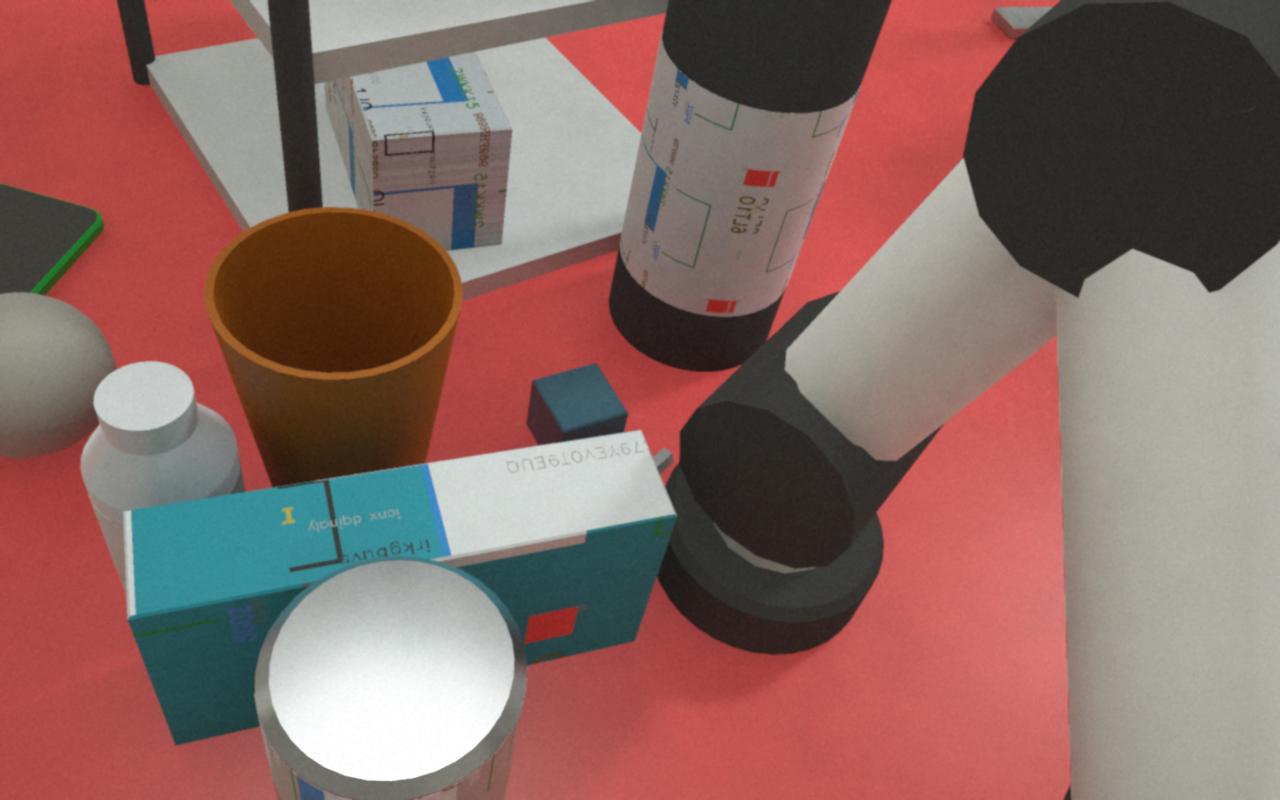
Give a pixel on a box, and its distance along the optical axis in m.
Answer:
(427, 147), 0.495 m

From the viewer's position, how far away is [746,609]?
0.416 m

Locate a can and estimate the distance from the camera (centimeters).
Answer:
(392,686), 28.9 centimeters

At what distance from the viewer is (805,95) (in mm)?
422

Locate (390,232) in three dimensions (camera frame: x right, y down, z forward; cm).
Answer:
(-9.6, -6.5, 40.9)

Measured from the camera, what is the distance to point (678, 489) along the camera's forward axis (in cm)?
44.5

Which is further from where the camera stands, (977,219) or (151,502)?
(151,502)

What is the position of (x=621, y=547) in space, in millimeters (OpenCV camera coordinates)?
(-6, 52, 371)

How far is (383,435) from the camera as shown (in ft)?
1.274

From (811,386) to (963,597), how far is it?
175 millimetres

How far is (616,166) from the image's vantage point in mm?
621

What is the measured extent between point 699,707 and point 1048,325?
0.208 m

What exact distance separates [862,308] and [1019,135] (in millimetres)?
90

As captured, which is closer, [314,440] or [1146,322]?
[1146,322]

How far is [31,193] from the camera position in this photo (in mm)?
533

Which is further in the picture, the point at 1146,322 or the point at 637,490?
the point at 637,490

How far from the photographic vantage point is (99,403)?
13.48 inches

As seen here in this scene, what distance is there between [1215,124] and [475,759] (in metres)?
0.232

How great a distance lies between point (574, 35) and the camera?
73.3 cm
